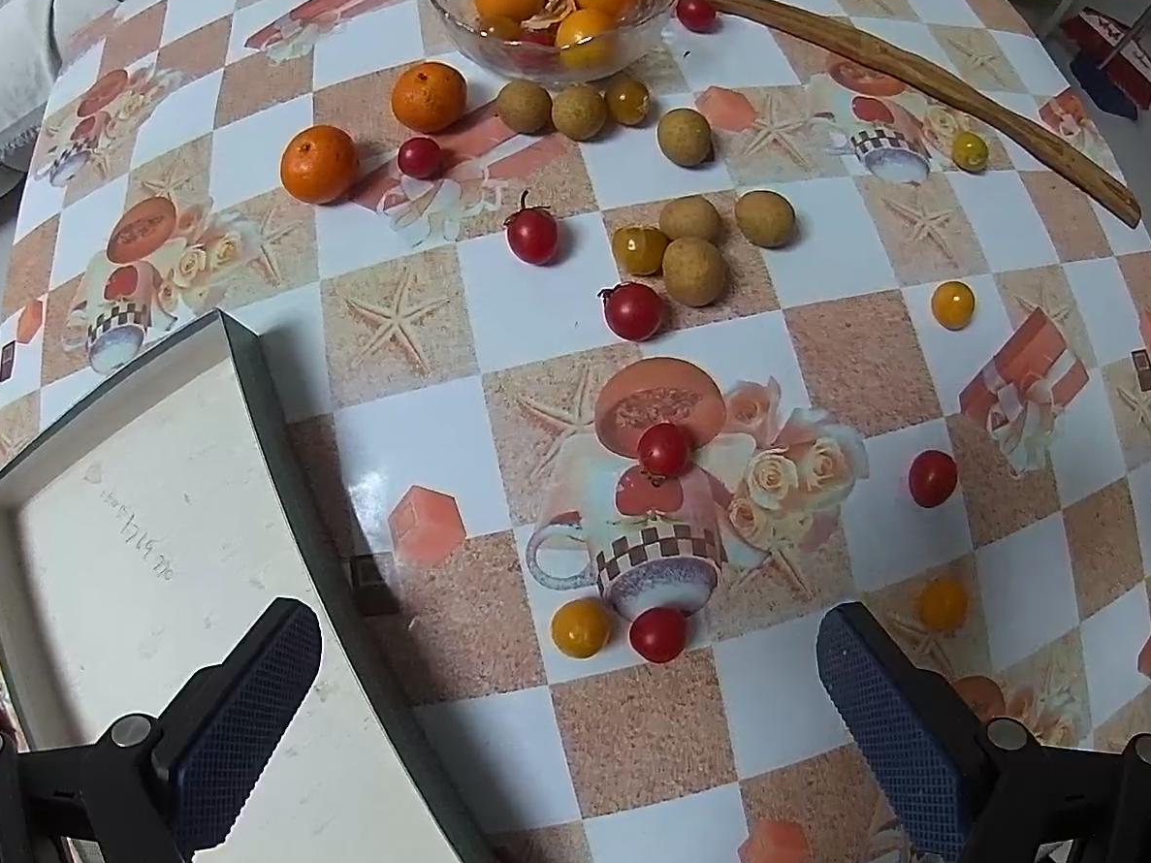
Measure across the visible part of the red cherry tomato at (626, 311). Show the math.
True span: about 2.4 cm
Endpoints: (604, 311), (664, 311)
Span in the image = 664 - 604 = 60 px
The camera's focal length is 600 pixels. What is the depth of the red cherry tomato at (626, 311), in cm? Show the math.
Depth = focal length * true span / span in the image = 600 * 2.4 / 60 = 24.0 cm
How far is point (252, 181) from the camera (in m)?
0.266
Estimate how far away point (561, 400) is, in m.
0.239
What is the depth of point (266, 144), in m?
0.271
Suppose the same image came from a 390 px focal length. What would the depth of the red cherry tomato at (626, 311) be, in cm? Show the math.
Depth = focal length * true span / span in the image = 390 * 2.4 / 60 = 15.6 cm
